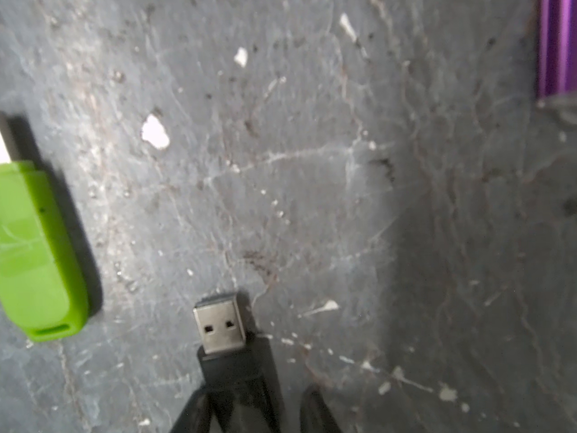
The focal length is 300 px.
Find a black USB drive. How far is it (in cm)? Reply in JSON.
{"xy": [235, 383], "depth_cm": 8.9}
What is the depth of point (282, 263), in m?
0.09
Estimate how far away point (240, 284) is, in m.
0.09
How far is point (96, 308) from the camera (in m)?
0.09
